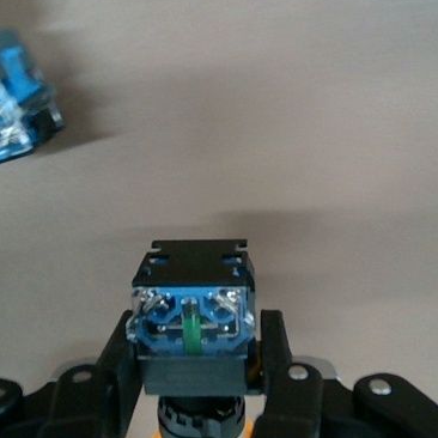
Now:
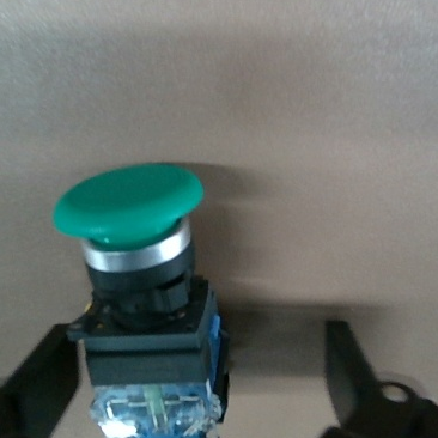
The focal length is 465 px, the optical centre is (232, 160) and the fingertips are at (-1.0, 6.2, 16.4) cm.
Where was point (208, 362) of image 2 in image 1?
[0, 72]
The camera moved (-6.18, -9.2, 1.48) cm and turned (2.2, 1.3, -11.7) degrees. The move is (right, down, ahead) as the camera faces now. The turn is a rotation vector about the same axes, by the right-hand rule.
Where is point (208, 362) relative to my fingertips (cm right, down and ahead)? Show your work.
Same point in image 1: (0, 72)
Lens distortion: small
Without the rotation = (0, 72) rotated by (-2.2, -1.3, 11.7) degrees = (10, 43)
Parallax in y = 43 - 362 = -319 px
Pixels from centre = 43 - 160 = -117 px
Depth = (focal length * move down - pixels from centre * move ahead) / parallax = (465 * (-9.2) - (-117) * 1.48) / (-319) = (-4278 - (-173.16)) / (-319) = -4104.84 / (-319) = 12.9 cm
Right of the camera = (x - centre x) * depth / focal length = (208 - 232) * 12.9 / 465 = -0.7 cm
Down from the camera = (y - centre y) * depth / focal length = (362 - 160) * 12.9 / 465 = 5.6 cm
From the fingertips = (right, down, depth) - fingertips = (-0.7, 5.6, 12.9) - (-1.0, 6.2, 16.4) = (0.3, -0.6, -3.5) cm
Is that point where the fingertips would close? maybe
